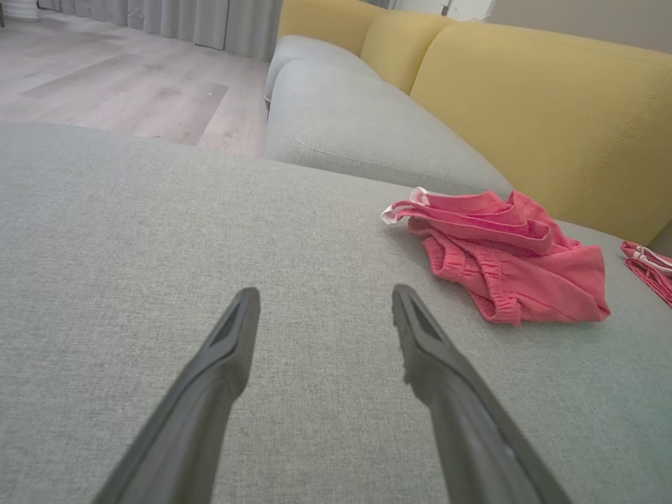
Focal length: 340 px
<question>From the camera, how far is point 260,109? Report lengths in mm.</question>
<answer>2038 millimeters</answer>
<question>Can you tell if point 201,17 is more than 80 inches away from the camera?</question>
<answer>Yes</answer>
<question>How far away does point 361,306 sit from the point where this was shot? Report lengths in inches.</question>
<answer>10 inches</answer>
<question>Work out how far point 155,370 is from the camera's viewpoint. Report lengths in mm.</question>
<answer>179 millimeters</answer>
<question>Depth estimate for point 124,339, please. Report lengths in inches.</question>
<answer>7 inches</answer>
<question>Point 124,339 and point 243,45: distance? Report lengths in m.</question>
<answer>3.94 meters</answer>
